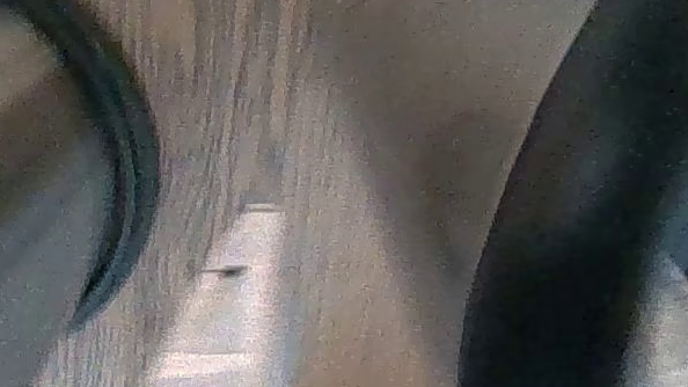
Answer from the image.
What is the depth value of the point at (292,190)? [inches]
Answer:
16.9 in
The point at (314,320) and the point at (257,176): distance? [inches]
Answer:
3.9 in
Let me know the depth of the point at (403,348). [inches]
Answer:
18.7 in
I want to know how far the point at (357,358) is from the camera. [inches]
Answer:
18.6 in
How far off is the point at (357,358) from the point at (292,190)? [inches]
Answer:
4.8 in
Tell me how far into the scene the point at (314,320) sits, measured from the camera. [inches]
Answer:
18.1 in
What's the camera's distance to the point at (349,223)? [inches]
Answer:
17.3 in
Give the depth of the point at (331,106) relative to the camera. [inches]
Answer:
16.4 in
